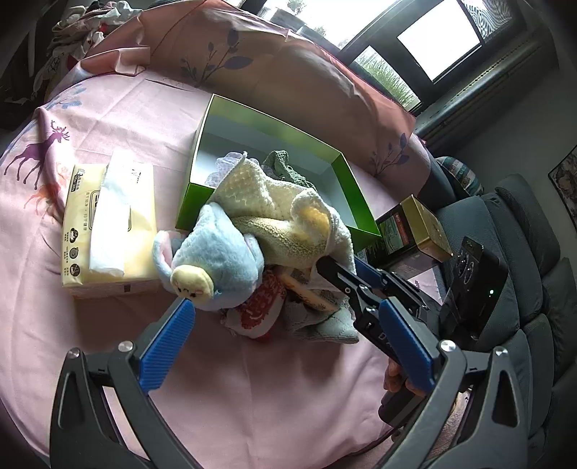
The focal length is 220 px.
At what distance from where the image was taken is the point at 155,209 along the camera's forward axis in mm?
211

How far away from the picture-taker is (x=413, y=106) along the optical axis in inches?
46.98

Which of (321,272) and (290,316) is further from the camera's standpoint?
(290,316)

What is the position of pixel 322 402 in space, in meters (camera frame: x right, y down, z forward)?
(0.039, 0.193, 0.202)

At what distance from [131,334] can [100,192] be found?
120 mm

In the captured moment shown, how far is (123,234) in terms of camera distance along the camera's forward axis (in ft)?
0.43

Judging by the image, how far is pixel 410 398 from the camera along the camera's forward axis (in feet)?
0.49

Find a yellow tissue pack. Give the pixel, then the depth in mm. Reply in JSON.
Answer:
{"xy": [105, 224], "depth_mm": 120}

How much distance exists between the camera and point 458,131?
0.98m

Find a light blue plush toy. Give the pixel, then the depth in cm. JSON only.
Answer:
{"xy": [213, 260], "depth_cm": 13.3}

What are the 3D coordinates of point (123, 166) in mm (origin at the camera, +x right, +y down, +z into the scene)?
(-147, -62, 149)

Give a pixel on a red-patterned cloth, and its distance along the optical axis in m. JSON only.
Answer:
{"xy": [260, 307], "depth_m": 0.192}

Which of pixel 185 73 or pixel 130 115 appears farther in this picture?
pixel 185 73

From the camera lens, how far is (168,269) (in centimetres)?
13.4

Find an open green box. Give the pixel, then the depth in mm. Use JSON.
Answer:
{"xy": [202, 195], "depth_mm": 179}

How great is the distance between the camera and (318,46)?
435 mm

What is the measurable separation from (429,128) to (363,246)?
1.24m

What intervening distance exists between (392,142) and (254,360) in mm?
692

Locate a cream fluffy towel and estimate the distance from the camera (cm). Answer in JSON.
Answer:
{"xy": [278, 206], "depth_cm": 20.0}

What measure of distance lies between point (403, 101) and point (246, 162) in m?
1.59

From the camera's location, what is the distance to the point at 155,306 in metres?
0.17

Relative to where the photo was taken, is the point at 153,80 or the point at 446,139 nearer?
the point at 153,80
